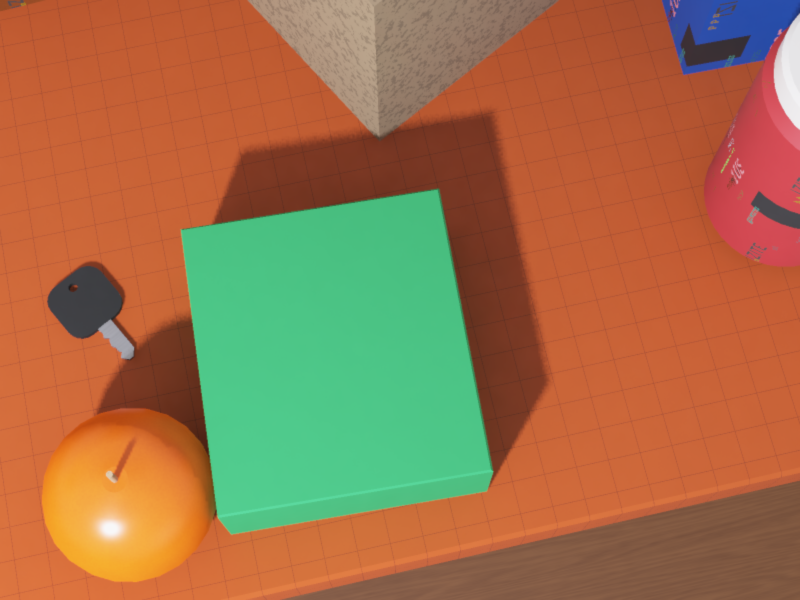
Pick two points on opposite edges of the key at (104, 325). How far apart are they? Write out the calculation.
Real span ≈ 4.7 cm
Opposite edges: (65, 278), (131, 358)
Span in the image = √((131 − 65)² + (358 − 278)²) = 104 px
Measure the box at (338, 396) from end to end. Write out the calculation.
Real span ≈ 12.5 cm
Opposite edges: (307, 209), (358, 512)
Span in the image = √((358 − 307)² + (512 − 209)²) = 307 px
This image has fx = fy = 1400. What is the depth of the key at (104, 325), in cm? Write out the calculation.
Depth = focal length × real span ÷ span in the image = 1400 × 4.7 ÷ 104 = 63.3 cm
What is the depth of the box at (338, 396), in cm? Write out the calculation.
Depth = focal length × real span ÷ span in the image = 1400 × 12.5 ÷ 307 = 57.0 cm
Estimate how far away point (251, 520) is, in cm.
55.2
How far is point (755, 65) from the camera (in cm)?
64.1
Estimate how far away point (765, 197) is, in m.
0.552
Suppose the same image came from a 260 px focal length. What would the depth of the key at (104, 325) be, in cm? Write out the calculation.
Depth = focal length × real span ÷ span in the image = 260 × 4.7 ÷ 104 = 11.8 cm
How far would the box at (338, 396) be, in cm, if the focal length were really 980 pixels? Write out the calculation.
Depth = focal length × real span ÷ span in the image = 980 × 12.5 ÷ 307 = 39.9 cm
